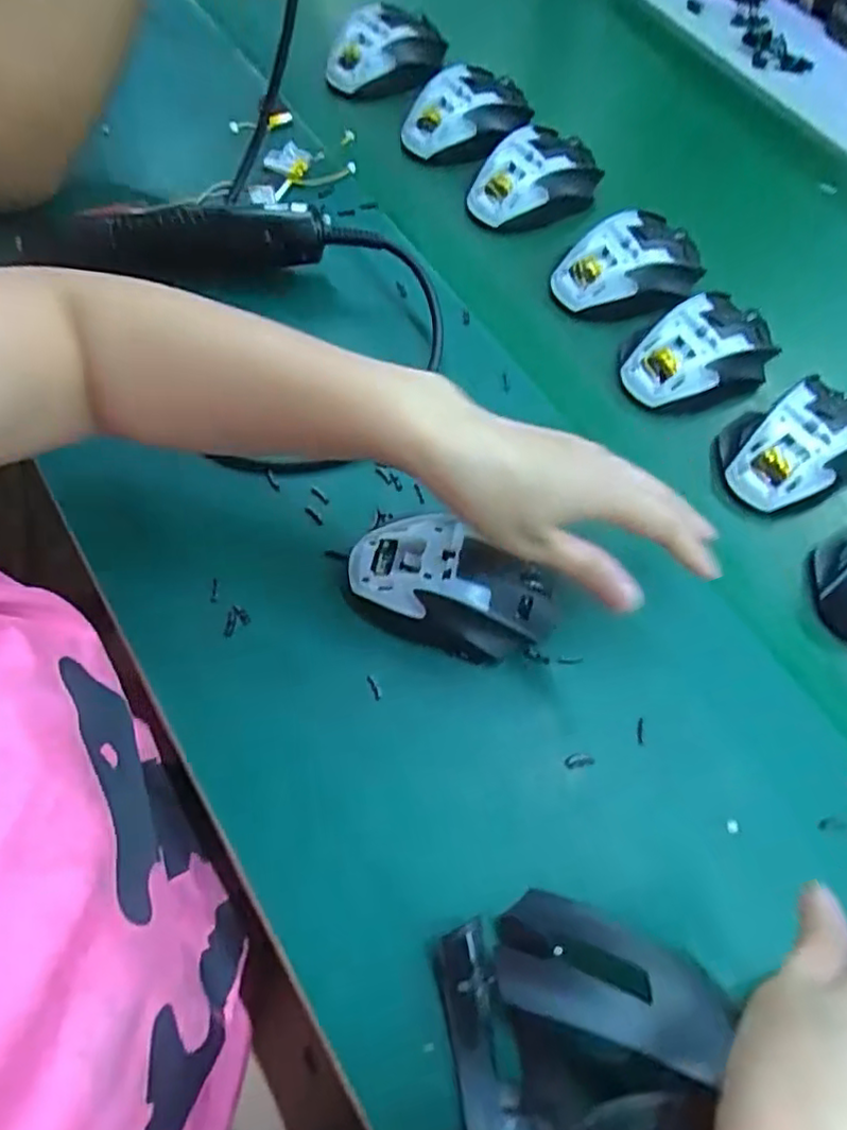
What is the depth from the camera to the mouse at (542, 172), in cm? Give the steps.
Edge pixels: (474, 179), (601, 178)
Actual span across the line of sight ≈ 10.3 cm
Span in the image = √((601 - 474)² + (179 - 178)²) = 127 px
Focal length ≈ 680 px
Distance from the camera = focal length × actual span / span in the image = 680 × 10.3 / 127 = 55.1 cm
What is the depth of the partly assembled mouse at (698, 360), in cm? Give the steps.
Edge pixels: (621, 355), (777, 354)
Actual span across the line of sight ≈ 10.8 cm
Span in the image = √((777 - 621)² + (355 - 354)²) = 156 px
Distance from the camera = focal length × actual span / span in the image = 680 × 10.8 / 156 = 47.1 cm
